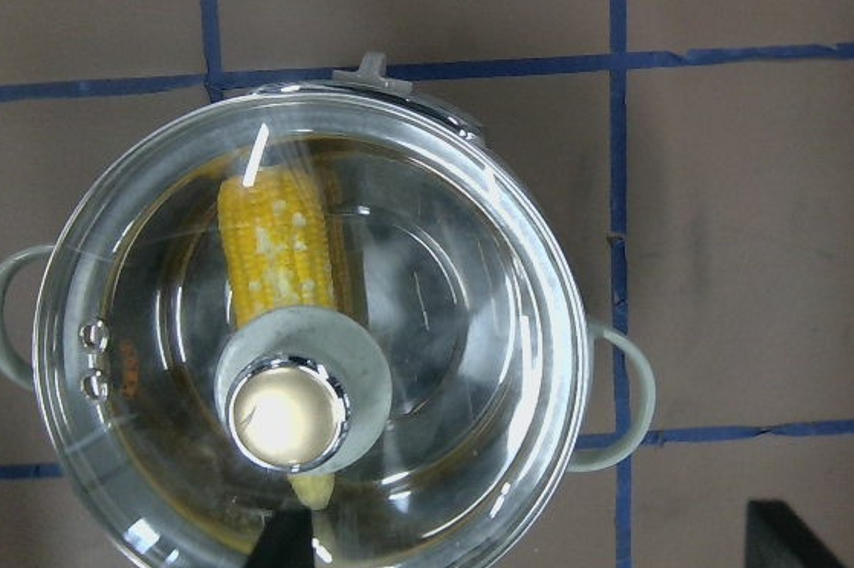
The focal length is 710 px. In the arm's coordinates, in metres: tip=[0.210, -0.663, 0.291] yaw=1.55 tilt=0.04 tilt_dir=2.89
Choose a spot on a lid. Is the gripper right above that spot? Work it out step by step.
Lid: pixel (439, 339)
Going straight down, the gripper lands at: (491, 336)
Error right in the picture ≈ -0.029 m
Error up in the picture ≈ -0.003 m
Picture right, in the arm's axes = (cos(yaw), sin(yaw)) = (cos(1.55), sin(1.55)) = (0.021, 1.000)
Picture up, in the arm's axes = (-sin(yaw), cos(yaw)) = (-1.000, 0.021)
Move = error right * picture right + error up * picture up = -0.029 * (0.021, 1.000) + (-0.003) * (-1.000, 0.021) = (0.002, -0.029) m
Target = tip + move = (0.210, -0.663) + (0.002, -0.029) = (0.212, -0.692) m
Distance to move = sqrt(0.002^2 + (-0.029)^2) = 0.029 m
Lined up (within 0.02 m)? 0.029 >= 0.02, so no
